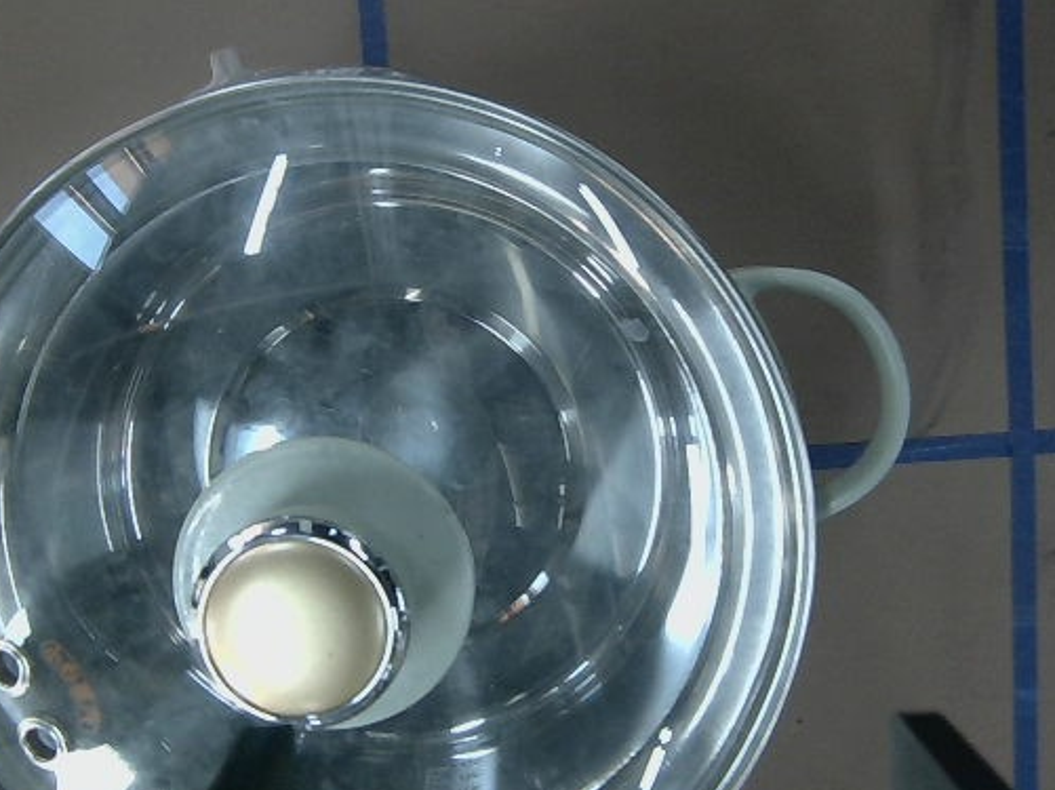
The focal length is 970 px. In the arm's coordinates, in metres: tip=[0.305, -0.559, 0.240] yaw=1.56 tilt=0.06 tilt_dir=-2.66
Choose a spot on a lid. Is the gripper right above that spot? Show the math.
Lid: pixel (377, 279)
Spot straight below the gripper: (562, 525)
Gap right in the image: about -0.061 m
Gap up in the image: about 0.087 m
Image right, in the arm's axes = (cos(yaw), sin(yaw)) = (cos(1.56), sin(1.56)) = (0.011, 1.000)
Image up, in the arm's axes = (-sin(yaw), cos(yaw)) = (-1.000, 0.011)
Move = gap right * image right + gap up * image up = -0.061 * (0.011, 1.000) + 0.087 * (-1.000, 0.011) = (-0.088, -0.060) m
New position = tip + move = (0.305, -0.559) + (-0.088, -0.060) = (0.217, -0.619) m
Distance to move = sqrt((-0.088)^2 + (-0.060)^2) = 0.107 m
Lined up (within 0.02 m)? 0.107 >= 0.02, so no
